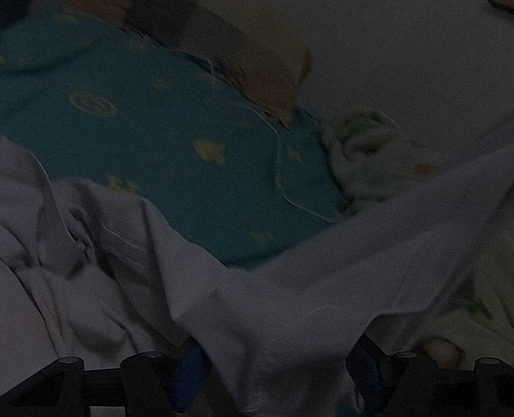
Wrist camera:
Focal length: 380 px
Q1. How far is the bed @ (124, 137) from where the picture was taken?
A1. Looks like 19.2 inches.

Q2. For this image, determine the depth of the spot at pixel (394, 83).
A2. 52.1 inches, roughly.

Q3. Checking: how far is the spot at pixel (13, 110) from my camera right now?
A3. 15.1 inches from the camera.

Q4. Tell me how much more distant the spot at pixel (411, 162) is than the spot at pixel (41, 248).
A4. It's 19.4 inches deeper.

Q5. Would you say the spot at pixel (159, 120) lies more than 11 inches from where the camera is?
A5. yep

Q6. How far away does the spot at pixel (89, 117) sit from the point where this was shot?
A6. About 18.6 inches.

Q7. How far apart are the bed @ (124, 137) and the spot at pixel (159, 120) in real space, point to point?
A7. Around 4.3 inches, point to point.

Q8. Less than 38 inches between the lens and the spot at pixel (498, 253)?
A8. yep

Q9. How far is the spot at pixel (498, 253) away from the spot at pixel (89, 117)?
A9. Best guess: 24.4 inches.

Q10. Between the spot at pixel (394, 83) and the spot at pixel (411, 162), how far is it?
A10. ~30.9 inches

